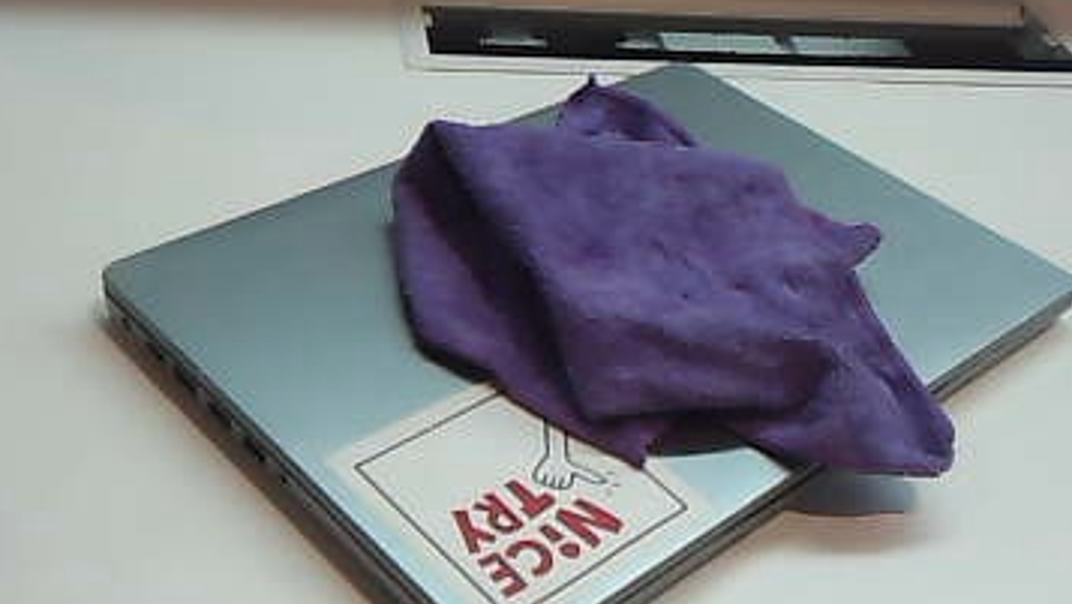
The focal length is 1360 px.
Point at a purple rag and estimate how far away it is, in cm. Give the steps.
Position in the image: (638, 277)
Opposite edges: (404, 162), (949, 441)
Size in the image = sqrt((949 - 404)^2 + (441 - 162)^2) = 612 px
Physical size ≈ 22.7 cm
Depth = focal length * physical size / size in the image = 1360 * 22.7 / 612 = 50.4 cm
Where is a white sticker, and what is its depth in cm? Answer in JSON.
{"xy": [526, 506], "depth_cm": 42.6}
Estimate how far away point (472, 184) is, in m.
0.500
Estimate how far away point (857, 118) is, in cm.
70.3
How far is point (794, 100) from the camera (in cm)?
71.3
